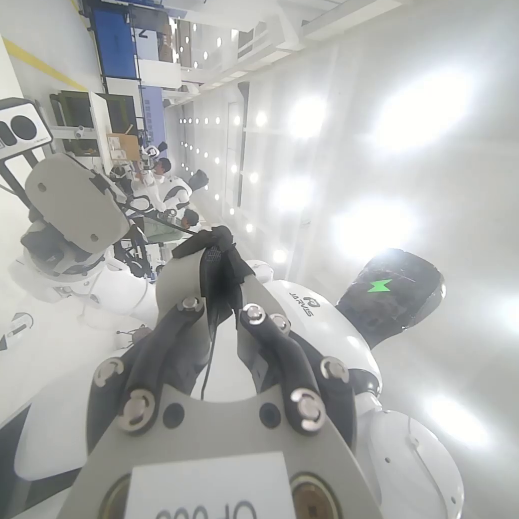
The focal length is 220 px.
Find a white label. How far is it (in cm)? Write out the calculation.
Pixel: (247, 488)
Opposite edges: (130, 487), (289, 487)
Span in the image = 289 - 130 = 159 px
Actual span ~ 3.5 cm
Depth = focal length * actual span / span in the image = 220 * 3.5 / 159 = 4.8 cm
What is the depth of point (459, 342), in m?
2.05
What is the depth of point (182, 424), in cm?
6.0
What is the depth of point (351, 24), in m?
2.19
